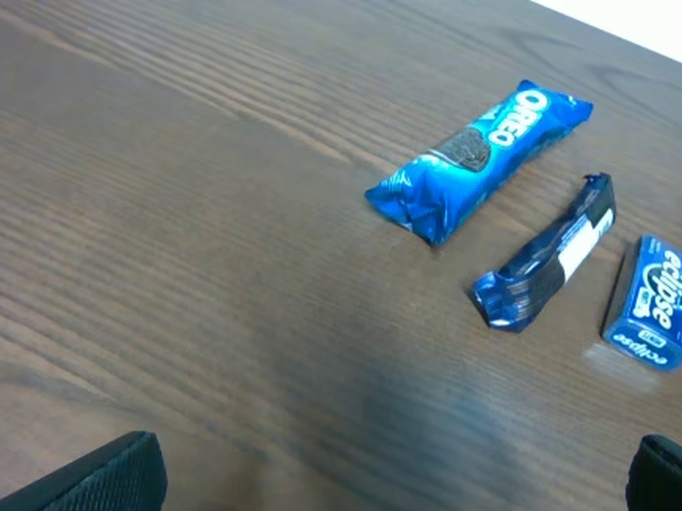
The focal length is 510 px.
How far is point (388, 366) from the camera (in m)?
0.237
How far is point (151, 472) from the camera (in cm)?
9.4
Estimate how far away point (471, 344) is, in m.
0.255
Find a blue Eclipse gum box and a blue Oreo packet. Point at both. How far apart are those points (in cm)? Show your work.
Blue Eclipse gum box: at (651, 308), depth: about 26.8 cm
Blue Oreo packet: at (436, 190), depth: about 25.9 cm
Gap across the image: about 12.9 cm
Depth gap = 26.8 - 25.9 = 0.9 cm
Straight-line distance = sqrt(gap across the image^2 + depth gap^2) = sqrt(12.9^2 + 0.9^2) = 12.9 cm
